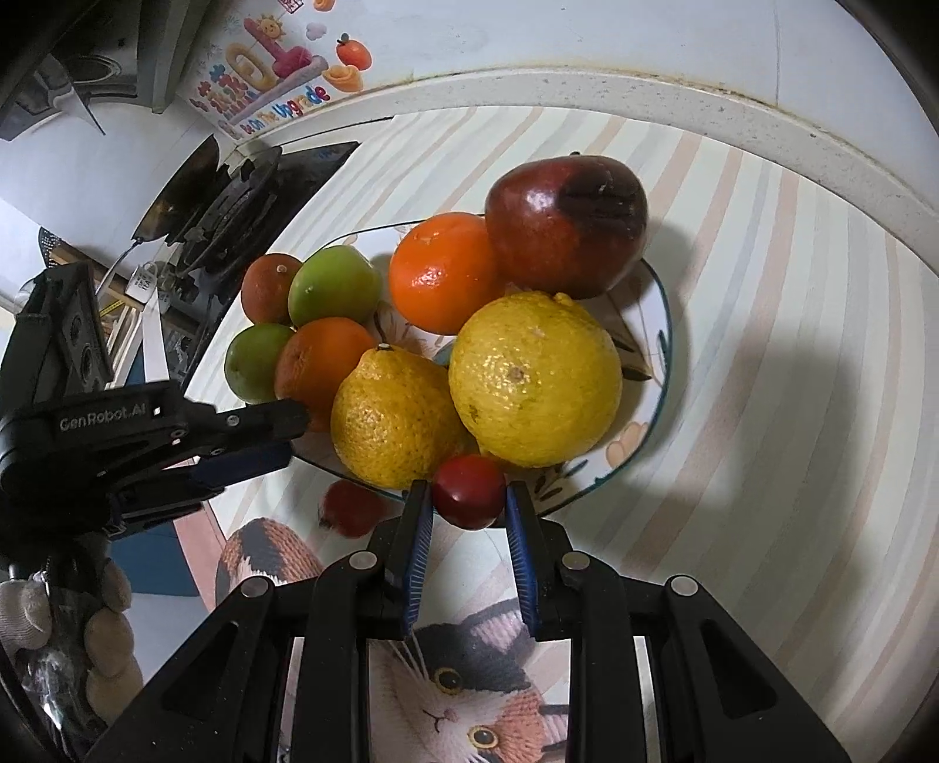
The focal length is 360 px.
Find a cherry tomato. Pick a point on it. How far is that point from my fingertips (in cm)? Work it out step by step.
Where the fingertips would meet: pixel (470, 499), depth ~ 12.9 cm
Cherry tomato: pixel (468, 491), depth ~ 11.8 cm
Ahead = object depth - fingertip depth = 11.8 - 12.9 = -1.1 cm
Right of the fingertips ~ -0.1 cm
Down from the fingertips ~ -0.6 cm
Distance = sqrt(ahead**2 + right**2 + down**2) = sqrt((-1.1)**2 + (-0.1)**2 + (-0.6)**2) = 1.3 cm
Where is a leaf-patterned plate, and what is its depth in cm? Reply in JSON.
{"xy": [631, 311], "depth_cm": 14.8}
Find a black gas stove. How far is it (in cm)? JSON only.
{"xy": [249, 205], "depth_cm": 35.7}
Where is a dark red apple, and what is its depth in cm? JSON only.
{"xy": [565, 220], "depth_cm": 10.4}
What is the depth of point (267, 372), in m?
0.189
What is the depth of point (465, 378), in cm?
11.8
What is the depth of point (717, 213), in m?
0.160
